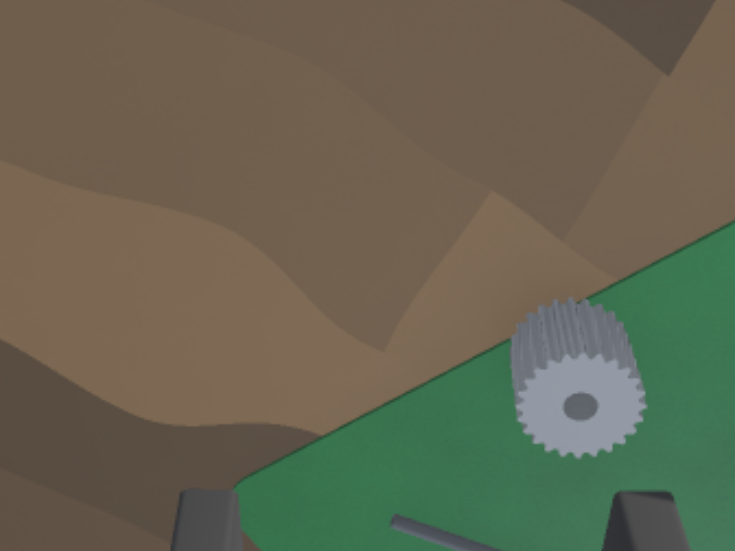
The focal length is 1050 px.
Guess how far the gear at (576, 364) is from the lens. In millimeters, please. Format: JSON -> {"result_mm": 183}
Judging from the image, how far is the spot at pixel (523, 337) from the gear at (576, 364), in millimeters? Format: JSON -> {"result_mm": 16}
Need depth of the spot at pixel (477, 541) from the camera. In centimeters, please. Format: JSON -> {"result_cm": 22.8}
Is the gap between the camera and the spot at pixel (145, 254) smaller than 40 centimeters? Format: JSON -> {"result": true}
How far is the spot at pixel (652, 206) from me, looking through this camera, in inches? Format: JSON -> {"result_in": 7.5}
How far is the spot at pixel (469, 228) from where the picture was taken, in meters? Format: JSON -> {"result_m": 0.194}
